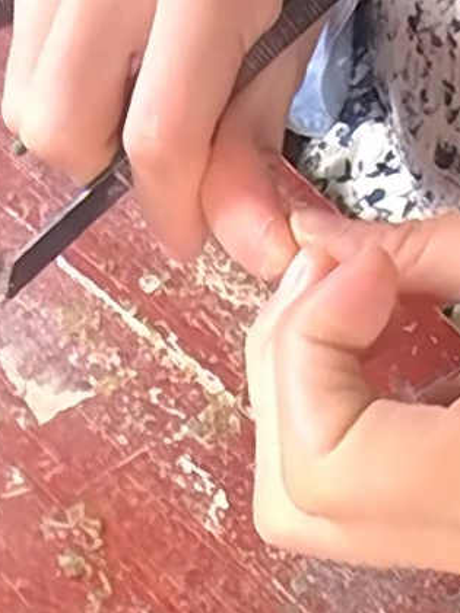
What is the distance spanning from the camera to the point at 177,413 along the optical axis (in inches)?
10.17

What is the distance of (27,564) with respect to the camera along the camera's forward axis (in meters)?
0.238

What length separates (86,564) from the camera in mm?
238

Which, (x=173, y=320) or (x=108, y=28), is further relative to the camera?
(x=173, y=320)

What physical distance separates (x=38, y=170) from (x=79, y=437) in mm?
99

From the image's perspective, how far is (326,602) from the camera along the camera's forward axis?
0.238 meters

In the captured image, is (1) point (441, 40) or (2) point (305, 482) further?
(1) point (441, 40)

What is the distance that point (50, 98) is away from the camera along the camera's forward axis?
15.9 cm

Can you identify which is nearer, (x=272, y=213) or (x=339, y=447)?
(x=339, y=447)

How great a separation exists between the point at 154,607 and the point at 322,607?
1.84 inches

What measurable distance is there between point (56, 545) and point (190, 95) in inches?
5.71

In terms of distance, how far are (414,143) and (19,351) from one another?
5.74 inches

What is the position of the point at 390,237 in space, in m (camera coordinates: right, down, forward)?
(0.031, -0.013, 0.155)

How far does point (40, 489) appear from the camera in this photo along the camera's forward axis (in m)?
0.247

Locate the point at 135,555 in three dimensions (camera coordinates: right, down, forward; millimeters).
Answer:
(-27, 70, 241)

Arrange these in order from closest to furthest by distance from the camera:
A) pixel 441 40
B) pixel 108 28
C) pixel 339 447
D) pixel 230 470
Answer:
pixel 339 447, pixel 108 28, pixel 441 40, pixel 230 470

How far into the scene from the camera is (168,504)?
0.811ft

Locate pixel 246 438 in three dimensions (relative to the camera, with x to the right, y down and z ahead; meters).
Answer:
(0.005, 0.040, 0.255)

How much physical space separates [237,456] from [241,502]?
14 mm

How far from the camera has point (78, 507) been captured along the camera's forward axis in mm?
245

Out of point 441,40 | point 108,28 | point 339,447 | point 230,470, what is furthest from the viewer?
point 230,470

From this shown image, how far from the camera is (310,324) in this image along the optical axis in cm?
13.1

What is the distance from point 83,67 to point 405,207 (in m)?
0.177
